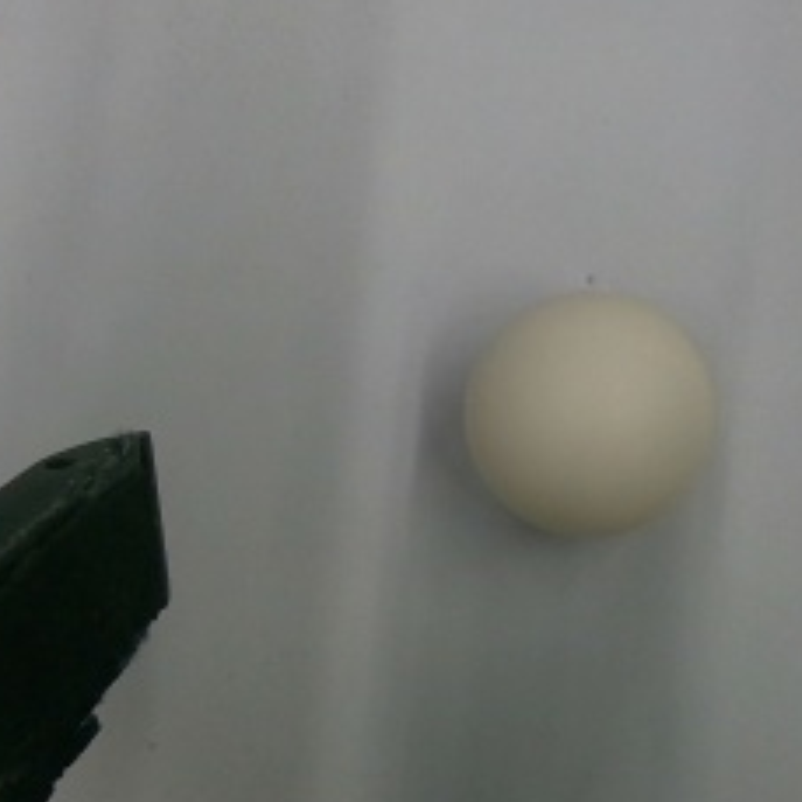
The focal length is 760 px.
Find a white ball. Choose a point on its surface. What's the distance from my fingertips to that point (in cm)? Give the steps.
Where the fingertips would meet: pixel (530, 460), depth ~ 11.4 cm
White ball: pixel (593, 390), depth ~ 11.1 cm
Forward = object depth - fingertip depth = 11.1 - 11.4 = -0.3 cm
Right of the fingertips ~ 0.9 cm
Down from the fingertips ~ -1.0 cm
Total distance = sqrt(forward**2 + right**2 + down**2) = sqrt((-0.3)**2 + 0.9**2 + (-1.0)**2) = 1.4 cm
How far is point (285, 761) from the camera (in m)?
0.15
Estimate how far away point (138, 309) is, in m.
0.16
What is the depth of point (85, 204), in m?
0.16
